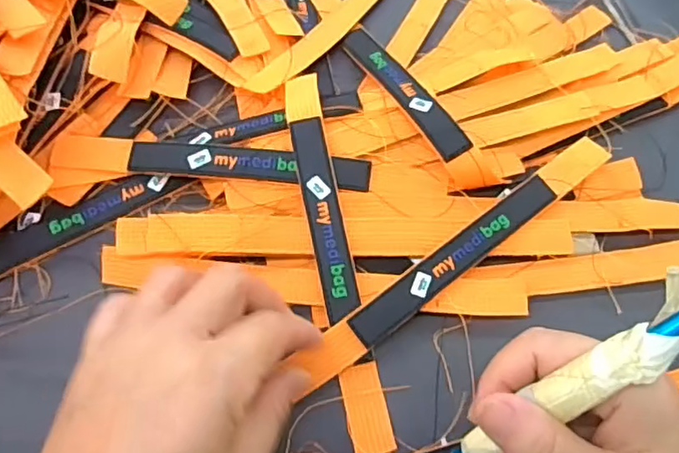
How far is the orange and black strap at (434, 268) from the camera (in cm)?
30.5
